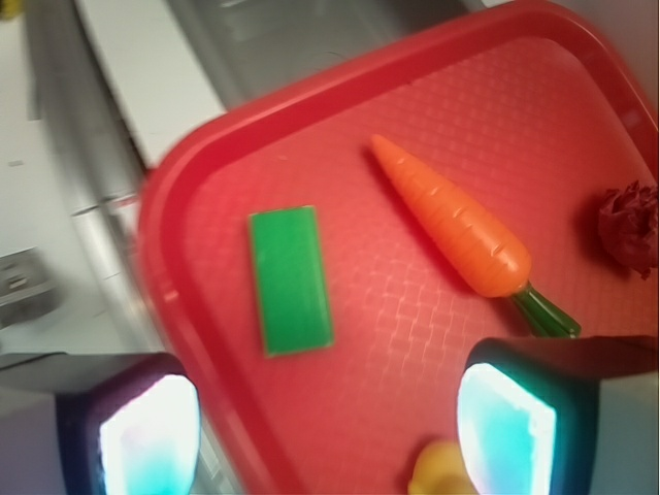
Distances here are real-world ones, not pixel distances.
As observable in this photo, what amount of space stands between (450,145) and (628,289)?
13.1 centimetres

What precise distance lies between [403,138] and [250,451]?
165 mm

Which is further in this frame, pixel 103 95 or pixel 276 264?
pixel 103 95

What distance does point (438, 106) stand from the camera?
0.611 feet

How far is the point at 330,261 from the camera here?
6.44 inches

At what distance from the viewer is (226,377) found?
14.0 cm

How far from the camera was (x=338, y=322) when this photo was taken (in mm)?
158

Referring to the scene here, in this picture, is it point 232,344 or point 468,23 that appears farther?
point 468,23

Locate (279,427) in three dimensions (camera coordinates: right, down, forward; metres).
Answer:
(-0.015, 0.077, 0.147)

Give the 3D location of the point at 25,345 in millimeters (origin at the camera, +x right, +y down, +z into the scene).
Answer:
(-143, 46, 156)

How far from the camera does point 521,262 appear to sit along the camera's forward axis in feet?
0.473

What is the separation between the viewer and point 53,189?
0.171m

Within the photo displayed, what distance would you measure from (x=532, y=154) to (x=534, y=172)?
0.037 ft

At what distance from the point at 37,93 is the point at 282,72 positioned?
13.9cm

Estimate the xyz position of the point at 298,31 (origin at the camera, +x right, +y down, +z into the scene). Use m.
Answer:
(-0.010, -0.141, 0.210)

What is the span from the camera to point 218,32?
20.7 cm

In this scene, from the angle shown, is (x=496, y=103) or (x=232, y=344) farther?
(x=496, y=103)

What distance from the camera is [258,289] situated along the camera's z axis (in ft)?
0.482

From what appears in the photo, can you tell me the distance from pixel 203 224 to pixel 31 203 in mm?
97

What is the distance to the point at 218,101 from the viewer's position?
0.601 feet

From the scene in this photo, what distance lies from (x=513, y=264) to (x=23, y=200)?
0.244 m
